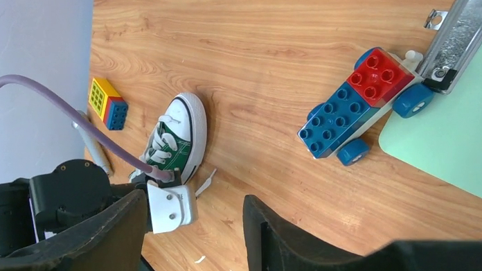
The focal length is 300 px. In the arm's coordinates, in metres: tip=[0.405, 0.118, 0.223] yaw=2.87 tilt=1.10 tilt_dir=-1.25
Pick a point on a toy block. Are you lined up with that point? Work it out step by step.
Toy block: pixel (380, 77)
Spot straight below the gripper: (358, 171)
Offset right in the image ≈ 0.036 m
Offset up in the image ≈ 0.075 m
Image right, in the arm's axes = (cos(yaw), sin(yaw)) = (cos(2.87), sin(2.87)) = (-0.963, 0.268)
Image up, in the arm's axes = (-sin(yaw), cos(yaw)) = (-0.268, -0.963)
Move = offset right × image right + offset up × image up = 0.036 × (-0.963, 0.268) + 0.075 × (-0.268, -0.963) = (-0.055, -0.063) m
Goal = tip + move = (0.405, 0.118) + (-0.055, -0.063) = (0.350, 0.055) m
Length of the move = √((-0.055)² + (-0.063)²) = 0.084 m
Lined up (within 0.02 m)? 0.084 ≥ 0.02, so no
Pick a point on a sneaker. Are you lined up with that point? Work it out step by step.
Sneaker: pixel (176, 142)
Spot straight below the gripper: (358, 171)
Offset right in the image ≈ -0.246 m
Offset up in the image ≈ 0.033 m
Image right, in the arm's axes = (cos(yaw), sin(yaw)) = (cos(2.87), sin(2.87)) = (-0.963, 0.268)
Image up, in the arm's axes = (-sin(yaw), cos(yaw)) = (-0.268, -0.963)
Move = offset right × image right + offset up × image up = -0.246 × (-0.963, 0.268) + 0.033 × (-0.268, -0.963) = (0.228, -0.098) m
Goal = tip + move = (0.405, 0.118) + (0.228, -0.098) = (0.633, 0.020) m
Length of the move = √(0.228² + (-0.098)²) = 0.248 m
Lined up (within 0.02 m)? 0.248 ≥ 0.02, so no
